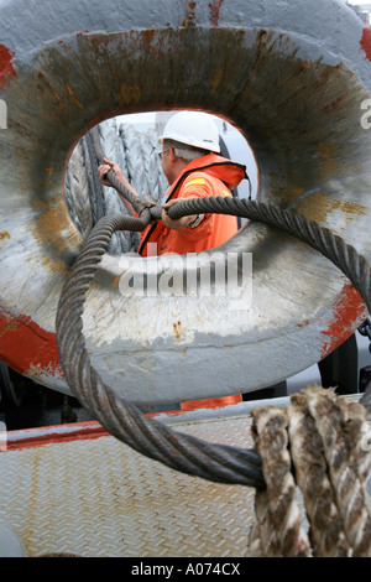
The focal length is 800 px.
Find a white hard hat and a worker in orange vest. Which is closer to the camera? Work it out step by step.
White hard hat: at (192, 130), depth: about 394.4 cm
Worker in orange vest: at (187, 183), depth: about 346.0 cm
Compare the depths: 346.0 < 394.4
Closer to the camera: worker in orange vest
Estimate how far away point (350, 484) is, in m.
1.856
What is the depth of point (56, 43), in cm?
216.5
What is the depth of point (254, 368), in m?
2.428
